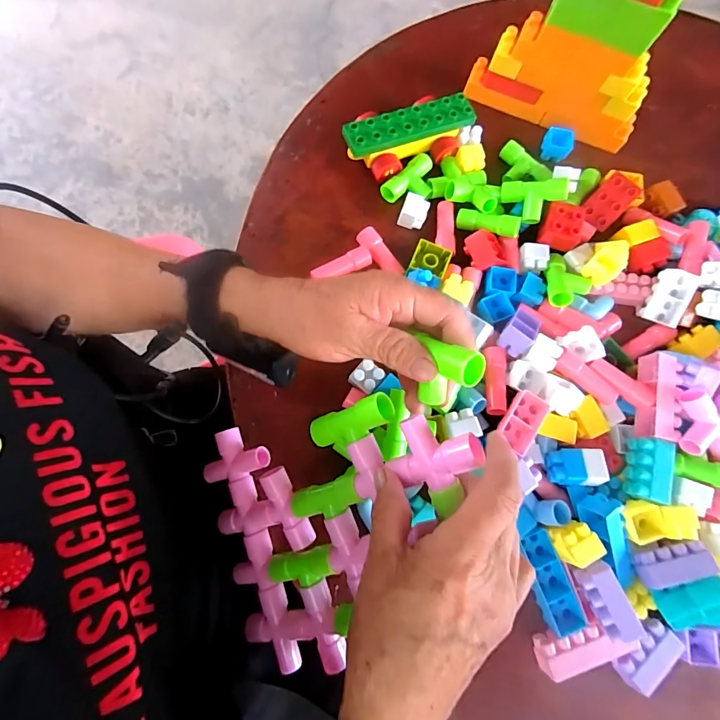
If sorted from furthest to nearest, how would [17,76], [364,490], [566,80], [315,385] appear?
[17,76] > [566,80] > [315,385] > [364,490]

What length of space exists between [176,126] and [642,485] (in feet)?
3.815

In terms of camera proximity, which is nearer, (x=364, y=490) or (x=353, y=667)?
(x=353, y=667)

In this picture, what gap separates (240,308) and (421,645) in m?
0.191

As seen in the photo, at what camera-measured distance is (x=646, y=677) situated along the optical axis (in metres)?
0.301

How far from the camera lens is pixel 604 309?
0.371 meters

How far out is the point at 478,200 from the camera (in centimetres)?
38.3

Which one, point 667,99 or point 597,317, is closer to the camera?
point 597,317

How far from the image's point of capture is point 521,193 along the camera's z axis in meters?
0.375

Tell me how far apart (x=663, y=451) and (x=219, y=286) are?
34.4 cm

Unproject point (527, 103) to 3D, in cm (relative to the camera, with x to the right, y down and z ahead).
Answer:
(17.3, -26.6, 41.7)

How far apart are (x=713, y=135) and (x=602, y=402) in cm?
35.4

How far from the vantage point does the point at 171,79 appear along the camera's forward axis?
100.6cm

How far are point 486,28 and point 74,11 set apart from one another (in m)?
1.201

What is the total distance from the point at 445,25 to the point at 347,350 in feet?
1.491

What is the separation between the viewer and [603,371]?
0.339m

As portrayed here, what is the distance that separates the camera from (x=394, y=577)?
19.6cm

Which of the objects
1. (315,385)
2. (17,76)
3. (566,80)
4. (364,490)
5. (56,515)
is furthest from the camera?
(17,76)

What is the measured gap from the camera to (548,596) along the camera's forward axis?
31.4 cm

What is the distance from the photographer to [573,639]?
304mm

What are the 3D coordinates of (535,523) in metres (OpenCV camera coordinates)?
(0.136, 0.126, 0.325)

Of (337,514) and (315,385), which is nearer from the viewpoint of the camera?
(337,514)

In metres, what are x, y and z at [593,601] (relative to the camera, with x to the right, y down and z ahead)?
(0.164, 0.169, 0.295)
